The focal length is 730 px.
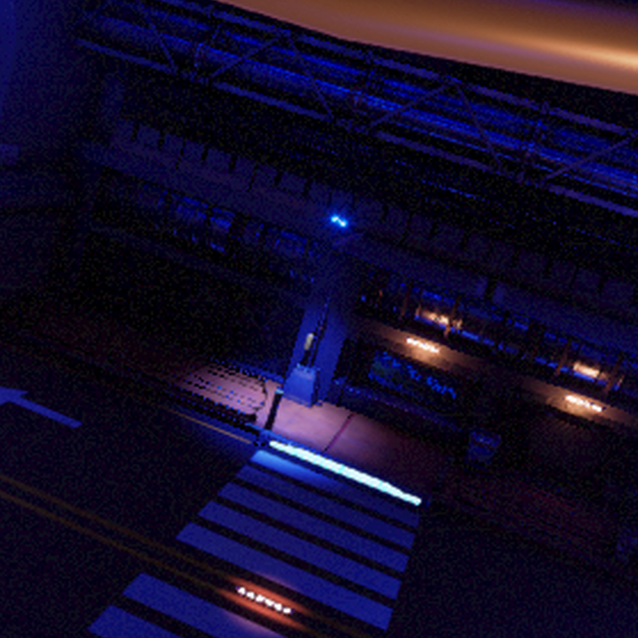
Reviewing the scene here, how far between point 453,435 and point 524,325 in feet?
13.5

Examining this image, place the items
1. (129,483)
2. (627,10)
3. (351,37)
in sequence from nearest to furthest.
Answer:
(627,10)
(351,37)
(129,483)

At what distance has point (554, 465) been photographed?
75.3 feet

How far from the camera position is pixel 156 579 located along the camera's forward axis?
1375cm

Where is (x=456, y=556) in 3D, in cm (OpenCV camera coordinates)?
(327, 559, 1746)

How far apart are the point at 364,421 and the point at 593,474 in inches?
285

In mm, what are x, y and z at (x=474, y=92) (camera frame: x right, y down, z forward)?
(4297, -6241, 19715)

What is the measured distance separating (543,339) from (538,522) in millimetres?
5330

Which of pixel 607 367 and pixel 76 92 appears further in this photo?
pixel 76 92

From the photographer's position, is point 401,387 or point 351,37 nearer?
point 351,37

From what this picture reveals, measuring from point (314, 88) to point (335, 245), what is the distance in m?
5.11

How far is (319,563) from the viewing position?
51.4 ft

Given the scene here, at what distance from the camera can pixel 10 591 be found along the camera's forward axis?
1247 centimetres

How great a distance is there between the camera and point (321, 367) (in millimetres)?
23612

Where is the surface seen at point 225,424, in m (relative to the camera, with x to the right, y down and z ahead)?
(-2.58, 2.90, 20.68)

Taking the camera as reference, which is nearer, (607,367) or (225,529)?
(225,529)

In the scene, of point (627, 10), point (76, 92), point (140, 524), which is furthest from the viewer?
point (76, 92)

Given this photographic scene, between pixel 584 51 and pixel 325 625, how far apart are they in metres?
14.3

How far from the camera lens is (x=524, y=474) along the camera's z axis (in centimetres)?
2278

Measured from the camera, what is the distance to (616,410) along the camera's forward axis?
21404 millimetres

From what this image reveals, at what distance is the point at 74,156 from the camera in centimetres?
2457

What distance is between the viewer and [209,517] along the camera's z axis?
16112 mm

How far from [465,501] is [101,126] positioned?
17014 mm
